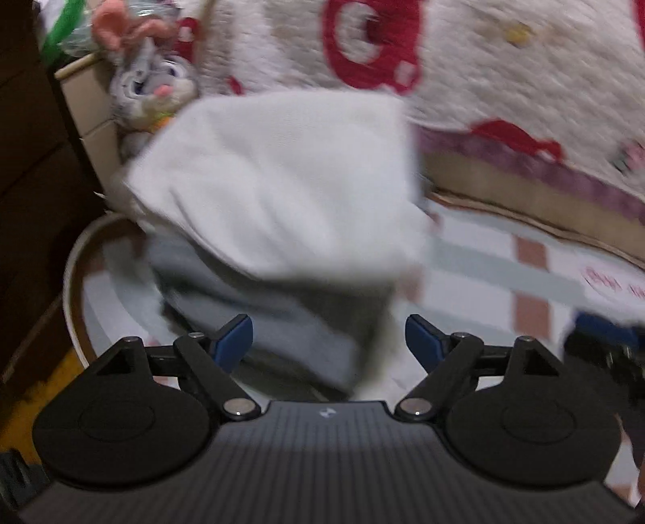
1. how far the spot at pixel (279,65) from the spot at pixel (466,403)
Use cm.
Looks like 60.5 centimeters.
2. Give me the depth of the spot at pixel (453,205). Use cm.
Depth: 54.5 centimeters.
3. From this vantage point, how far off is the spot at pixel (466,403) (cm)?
Estimated at 6.1 centimeters.
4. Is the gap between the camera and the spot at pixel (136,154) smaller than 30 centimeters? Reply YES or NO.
NO
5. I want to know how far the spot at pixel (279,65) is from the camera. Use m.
Somewhere near 0.490 meters.
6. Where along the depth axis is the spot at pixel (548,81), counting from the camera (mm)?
314 millimeters or so.
